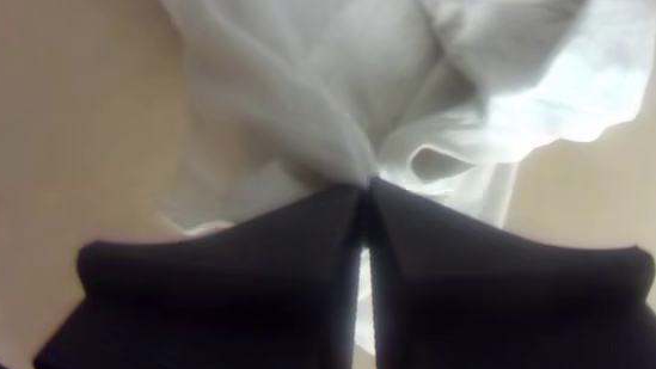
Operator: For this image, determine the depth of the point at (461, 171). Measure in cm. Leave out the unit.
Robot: 21.6
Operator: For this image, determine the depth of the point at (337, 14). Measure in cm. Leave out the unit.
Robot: 24.2
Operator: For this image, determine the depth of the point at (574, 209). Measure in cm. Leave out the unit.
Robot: 23.5
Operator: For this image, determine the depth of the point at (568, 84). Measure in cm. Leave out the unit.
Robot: 20.7
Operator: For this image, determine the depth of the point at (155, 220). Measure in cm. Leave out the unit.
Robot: 21.2
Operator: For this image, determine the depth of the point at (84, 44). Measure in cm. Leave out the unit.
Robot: 22.7
